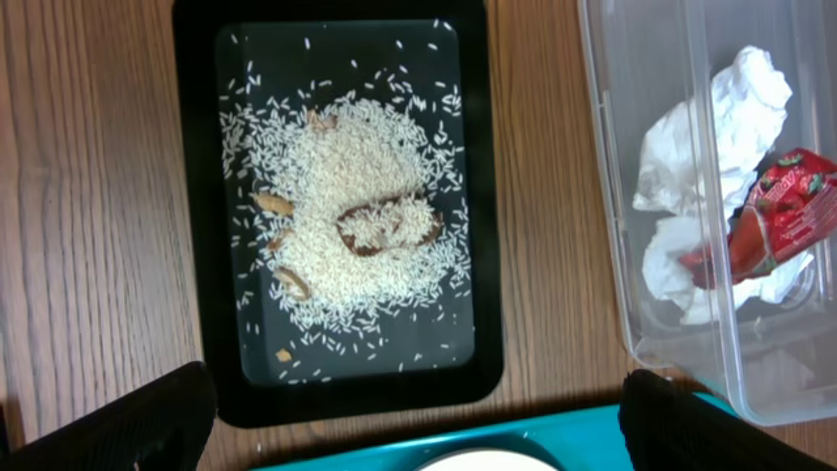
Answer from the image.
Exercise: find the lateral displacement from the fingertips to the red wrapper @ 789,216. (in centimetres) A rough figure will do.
Right by 27 cm

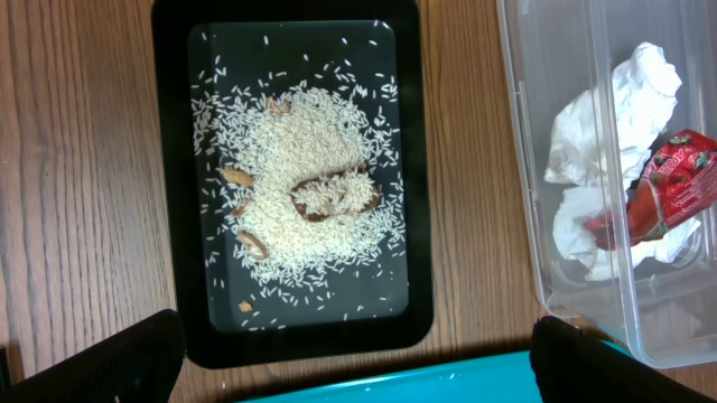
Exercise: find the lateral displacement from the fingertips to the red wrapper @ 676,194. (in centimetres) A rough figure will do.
Right by 26 cm

